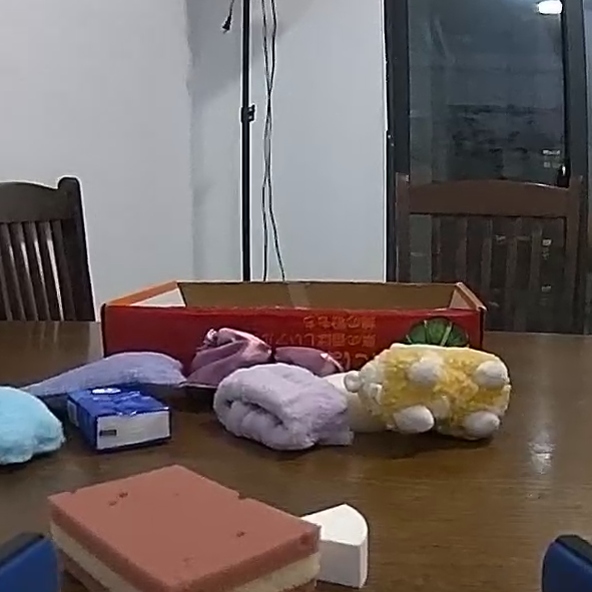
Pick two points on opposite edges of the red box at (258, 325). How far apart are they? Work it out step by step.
True size ≈ 31.5 cm
Edges: (102, 325), (482, 325)
Size in pixels = 482 − 102 = 380 px
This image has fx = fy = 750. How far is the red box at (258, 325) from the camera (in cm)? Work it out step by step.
Depth = focal length × true size / size in pixels = 750 × 31.5 / 380 = 62.2 cm
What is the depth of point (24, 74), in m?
1.289
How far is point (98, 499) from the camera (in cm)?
30.4
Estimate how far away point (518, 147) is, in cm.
221.8
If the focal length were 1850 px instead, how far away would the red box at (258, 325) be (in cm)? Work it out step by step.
Depth = focal length × true size / size in pixels = 1850 × 31.5 / 380 = 153.4 cm
